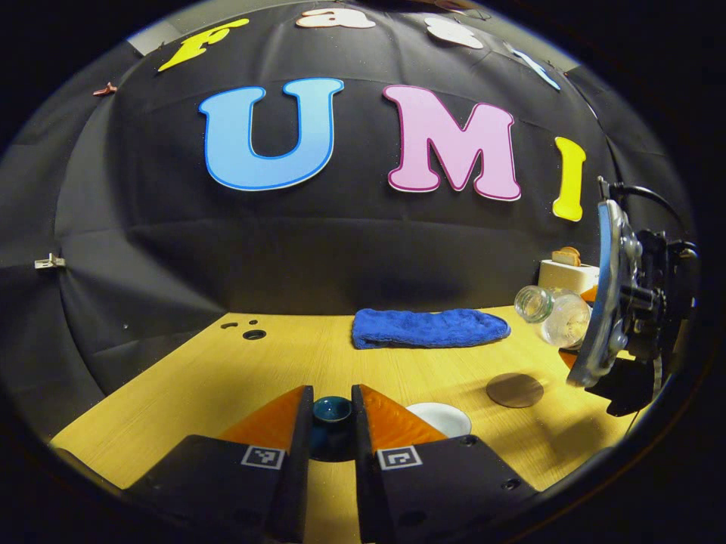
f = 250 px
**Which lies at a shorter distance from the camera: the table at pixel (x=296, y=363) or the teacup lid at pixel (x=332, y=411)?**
the teacup lid

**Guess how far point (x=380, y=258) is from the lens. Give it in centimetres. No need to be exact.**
51cm

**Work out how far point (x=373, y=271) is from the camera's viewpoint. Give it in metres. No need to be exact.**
0.52m

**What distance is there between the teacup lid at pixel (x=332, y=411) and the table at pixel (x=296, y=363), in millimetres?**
283mm

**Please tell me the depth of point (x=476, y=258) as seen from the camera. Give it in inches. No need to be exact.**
21in

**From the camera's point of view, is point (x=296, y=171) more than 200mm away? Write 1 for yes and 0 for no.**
1

